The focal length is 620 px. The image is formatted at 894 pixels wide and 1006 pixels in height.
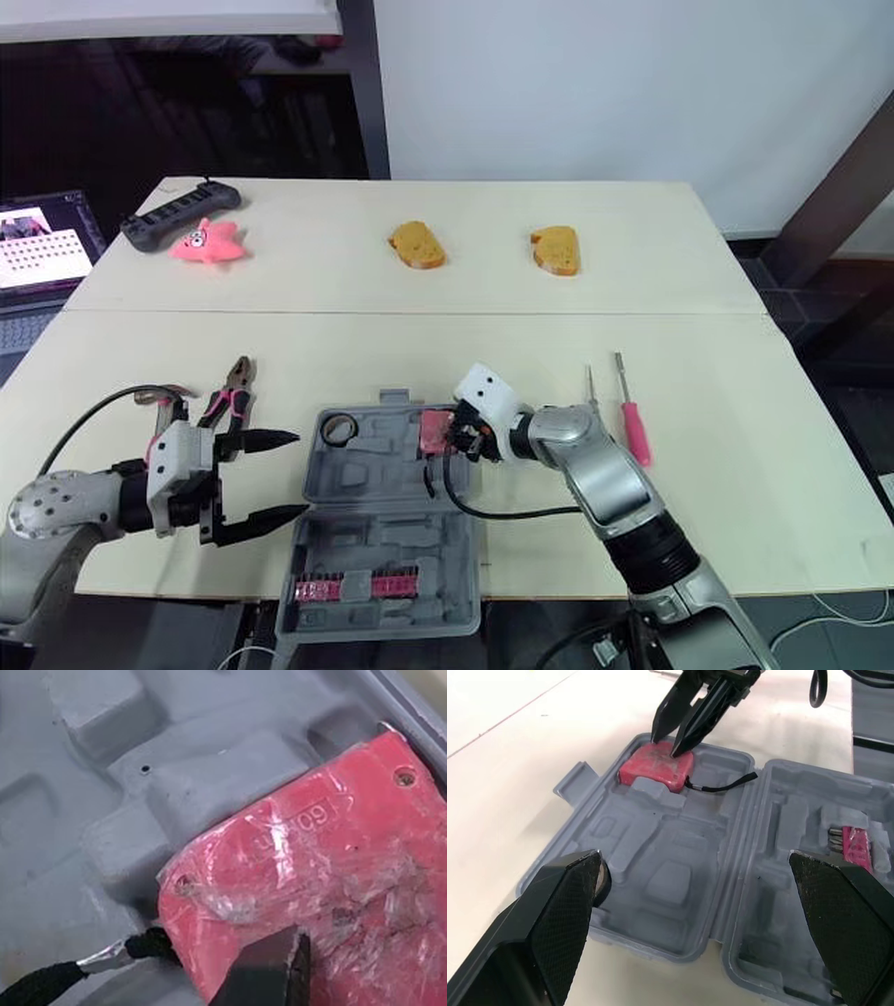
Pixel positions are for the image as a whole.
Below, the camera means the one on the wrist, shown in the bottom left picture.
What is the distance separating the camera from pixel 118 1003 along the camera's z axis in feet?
0.40

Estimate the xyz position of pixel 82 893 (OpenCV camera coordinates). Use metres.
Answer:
(-0.028, 0.012, 0.132)

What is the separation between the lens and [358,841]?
4.36 inches

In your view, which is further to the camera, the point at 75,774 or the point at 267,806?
the point at 75,774

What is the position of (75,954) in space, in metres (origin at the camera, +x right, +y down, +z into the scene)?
(-0.028, 0.023, 0.127)

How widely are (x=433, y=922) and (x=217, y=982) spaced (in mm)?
38

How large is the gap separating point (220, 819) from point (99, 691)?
0.05 meters

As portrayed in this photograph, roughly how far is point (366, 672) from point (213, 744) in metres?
0.04

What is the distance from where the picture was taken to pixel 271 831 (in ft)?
0.38

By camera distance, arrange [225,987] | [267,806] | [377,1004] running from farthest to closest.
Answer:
[267,806] → [377,1004] → [225,987]

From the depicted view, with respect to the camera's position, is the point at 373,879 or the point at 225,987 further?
the point at 373,879

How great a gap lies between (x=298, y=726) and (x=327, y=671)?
14 millimetres

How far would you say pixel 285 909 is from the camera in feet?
0.36

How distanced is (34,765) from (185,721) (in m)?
0.04

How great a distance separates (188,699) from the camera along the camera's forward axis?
5.76 inches

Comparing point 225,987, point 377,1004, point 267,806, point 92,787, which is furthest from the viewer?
point 92,787

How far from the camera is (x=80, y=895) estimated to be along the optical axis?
13.2cm

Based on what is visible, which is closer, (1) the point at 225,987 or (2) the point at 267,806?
(1) the point at 225,987

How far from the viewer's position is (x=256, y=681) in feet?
0.47

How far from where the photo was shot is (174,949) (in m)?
0.12

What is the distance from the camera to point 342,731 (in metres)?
0.13

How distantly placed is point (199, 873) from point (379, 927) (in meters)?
0.03

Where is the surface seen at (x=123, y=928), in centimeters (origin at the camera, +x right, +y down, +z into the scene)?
(-1.9, 1.8, 12.7)
